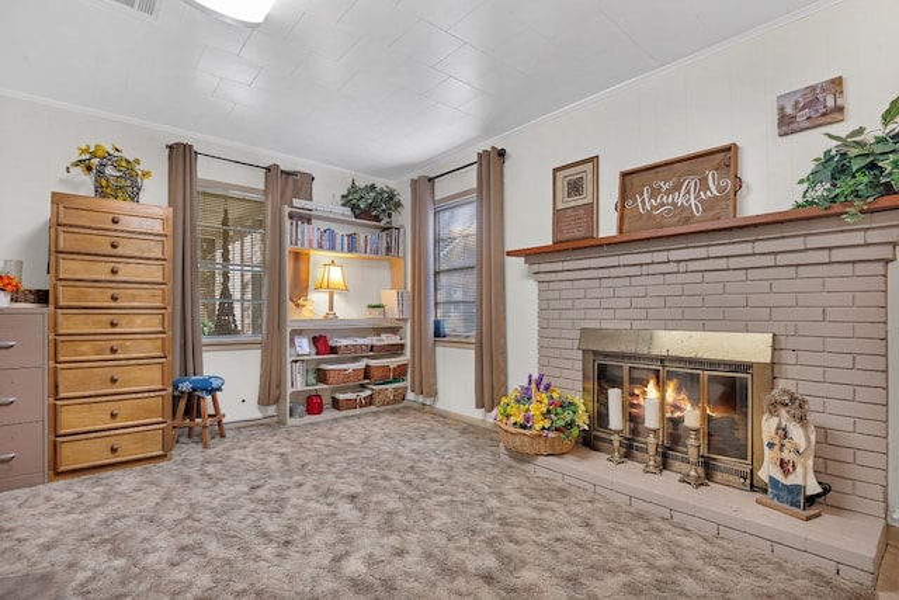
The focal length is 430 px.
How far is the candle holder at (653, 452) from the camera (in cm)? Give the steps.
Edges: (656, 430), (651, 474)
Physical size ≈ 25.1 cm
Size in the image = √((656 - 651)² + (474 - 430)²) = 44 px
Depth = focal length · physical size / size in the image = 430 · 25.1 / 44 = 245.3 cm
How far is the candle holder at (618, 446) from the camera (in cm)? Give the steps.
Edges: (620, 432), (614, 464)
Physical size ≈ 19.3 cm
Size in the image = √((620 - 614)² + (464 - 432)²) = 33 px
Depth = focal length · physical size / size in the image = 430 · 19.3 / 33 = 251.5 cm
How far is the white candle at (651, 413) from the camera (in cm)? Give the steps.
Edges: (651, 396), (652, 430)
Physical size ≈ 18.9 cm
Size in the image = √((652 - 651)² + (430 - 396)²) = 34 px
Depth = focal length · physical size / size in the image = 430 · 18.9 / 34 = 239.0 cm
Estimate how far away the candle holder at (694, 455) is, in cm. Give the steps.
Edges: (689, 429), (700, 487)
Physical size ≈ 30.6 cm
Size in the image = √((700 - 689)² + (487 - 429)²) = 59 px
Depth = focal length · physical size / size in the image = 430 · 30.6 / 59 = 223.0 cm
